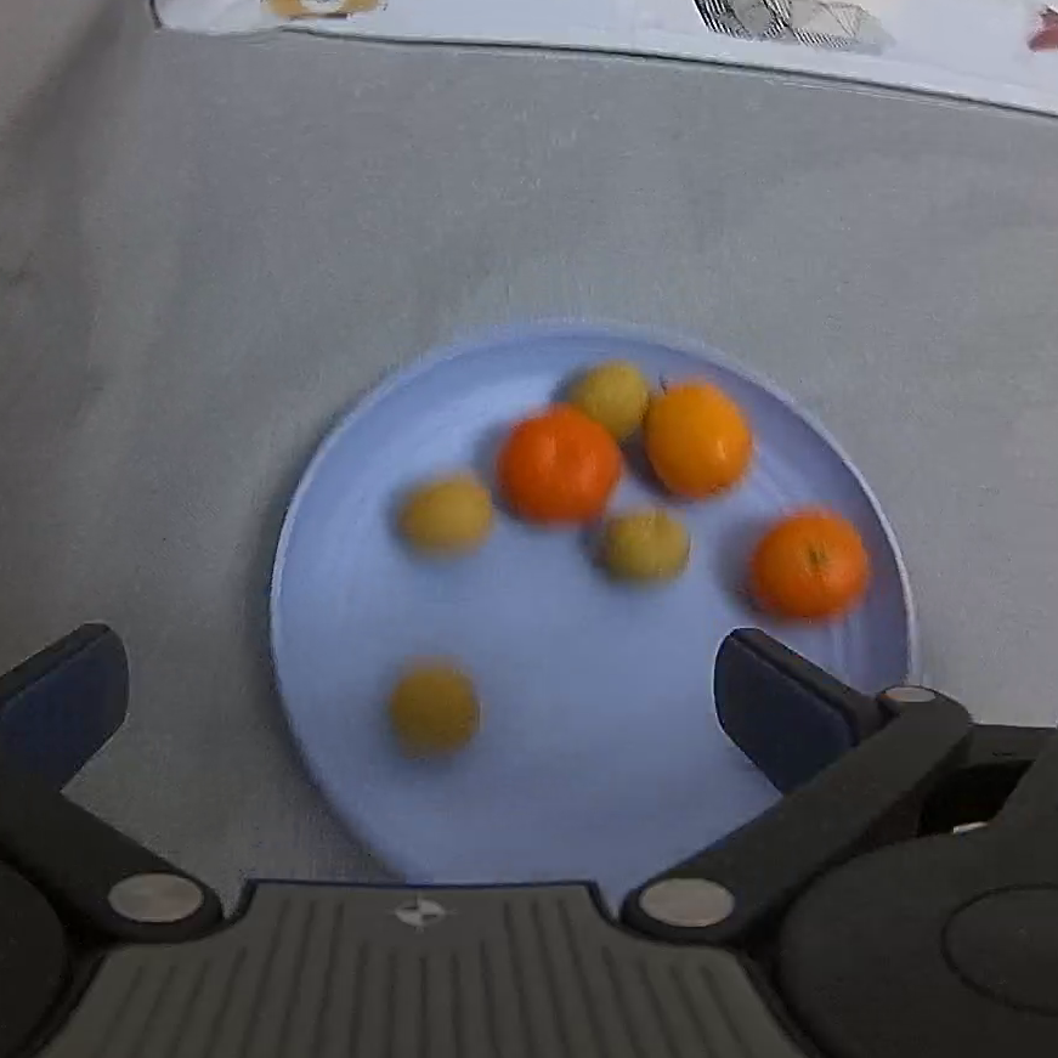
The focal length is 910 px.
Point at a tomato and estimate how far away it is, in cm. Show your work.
Location: (558, 463)
Edge pixels: (529, 521), (587, 416)
Size in the image = √((587 − 529)² + (521 − 416)²) = 120 px
Actual size ≈ 3.7 cm
Distance from the camera = focal length × actual size ÷ size in the image = 910 × 3.7 ÷ 120 = 28.1 cm
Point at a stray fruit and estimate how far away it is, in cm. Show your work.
Location: (645, 546)
Edge pixels: (600, 544), (689, 544)
Size in the image = 689 − 600 = 89 px
Actual size ≈ 2.8 cm
Distance from the camera = focal length × actual size ÷ size in the image = 910 × 2.8 ÷ 89 = 28.6 cm
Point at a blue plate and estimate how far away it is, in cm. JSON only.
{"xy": [605, 770], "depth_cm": 24.3}
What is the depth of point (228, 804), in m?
0.235
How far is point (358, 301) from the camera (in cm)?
33.5
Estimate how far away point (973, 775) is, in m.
0.079
